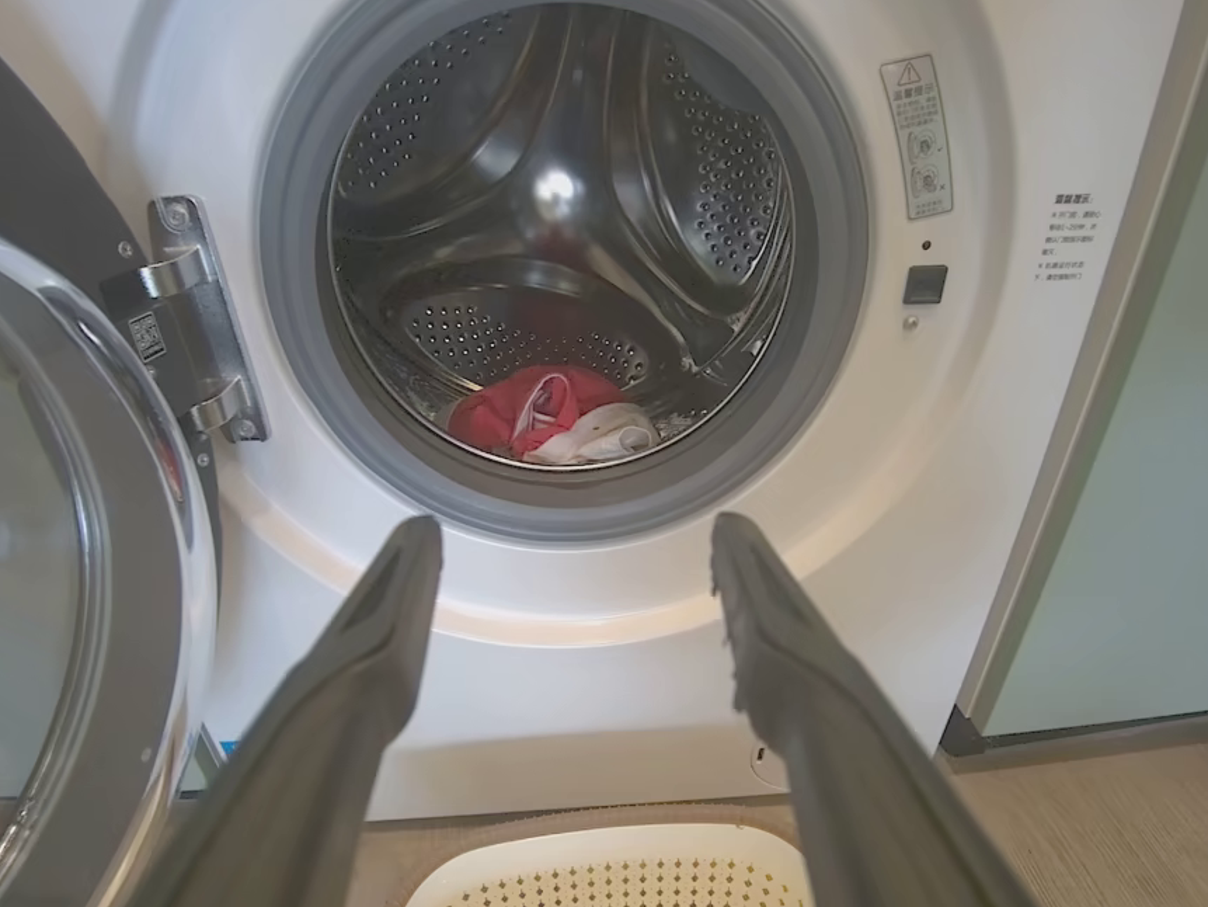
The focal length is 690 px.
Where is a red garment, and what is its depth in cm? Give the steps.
Position in the image: (528, 407)
Endpoints: (464, 442), (598, 374)
Size in the image = √((598 − 464)² + (442 − 374)²) = 150 px
Actual size ≈ 10.4 cm
Depth = focal length × actual size ÷ size in the image = 690 × 10.4 ÷ 150 = 47.8 cm
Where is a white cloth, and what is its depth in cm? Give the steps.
Position in the image: (616, 433)
Endpoints: (527, 460), (648, 420)
Size in the image = √((648 − 527)² + (460 − 420)²) = 127 px
Actual size ≈ 9.1 cm
Depth = focal length × actual size ÷ size in the image = 690 × 9.1 ÷ 127 = 49.4 cm
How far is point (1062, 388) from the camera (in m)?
0.414
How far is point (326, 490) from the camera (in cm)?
44.5
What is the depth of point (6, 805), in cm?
28.6
